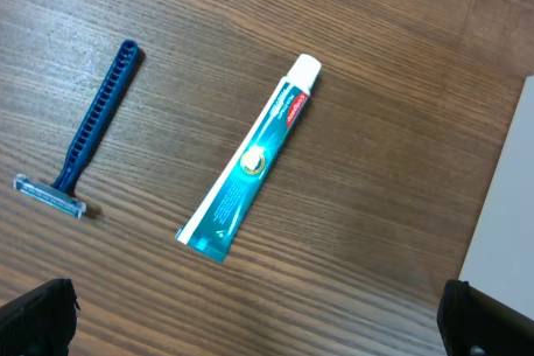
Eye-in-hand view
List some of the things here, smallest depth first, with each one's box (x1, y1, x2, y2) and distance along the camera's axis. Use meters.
- blue razor: [14, 40, 139, 218], 0.223 m
- toothpaste tube: [176, 54, 321, 263], 0.244 m

